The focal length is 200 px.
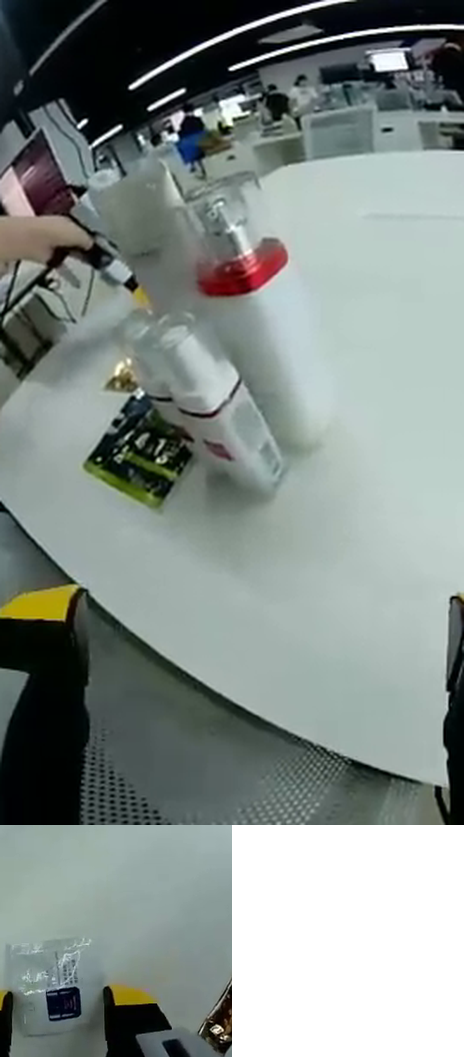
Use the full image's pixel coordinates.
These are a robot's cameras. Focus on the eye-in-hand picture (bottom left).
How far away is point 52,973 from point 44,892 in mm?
60

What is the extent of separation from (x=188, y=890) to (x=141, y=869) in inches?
1.91

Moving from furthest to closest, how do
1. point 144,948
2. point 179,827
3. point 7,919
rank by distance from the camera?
point 179,827
point 144,948
point 7,919

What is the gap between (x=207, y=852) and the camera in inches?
7.25

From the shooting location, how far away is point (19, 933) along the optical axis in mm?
127

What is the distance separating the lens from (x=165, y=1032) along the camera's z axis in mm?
76

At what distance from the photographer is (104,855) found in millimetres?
151

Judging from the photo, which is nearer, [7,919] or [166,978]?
[7,919]

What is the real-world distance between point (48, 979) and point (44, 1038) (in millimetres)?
45

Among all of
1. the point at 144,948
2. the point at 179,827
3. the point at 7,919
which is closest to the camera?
the point at 7,919

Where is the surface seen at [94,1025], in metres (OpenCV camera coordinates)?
(-0.012, 0.062, 0.135)

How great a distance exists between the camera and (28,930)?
5.08 inches

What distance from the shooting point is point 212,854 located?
186 mm

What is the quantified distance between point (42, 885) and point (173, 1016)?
0.483ft

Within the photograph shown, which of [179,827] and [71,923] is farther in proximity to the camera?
[179,827]

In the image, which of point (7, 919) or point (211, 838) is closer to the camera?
point (7, 919)

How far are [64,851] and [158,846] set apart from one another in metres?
0.087

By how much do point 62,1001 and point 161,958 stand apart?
7.9 centimetres

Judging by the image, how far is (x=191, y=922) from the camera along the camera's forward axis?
0.541ft

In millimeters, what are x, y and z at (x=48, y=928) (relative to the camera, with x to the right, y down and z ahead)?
(-47, -8, 133)

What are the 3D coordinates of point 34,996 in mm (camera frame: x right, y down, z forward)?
(-53, 40, 126)

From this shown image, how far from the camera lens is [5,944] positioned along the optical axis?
12.3 cm

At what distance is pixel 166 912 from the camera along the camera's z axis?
15.9 cm
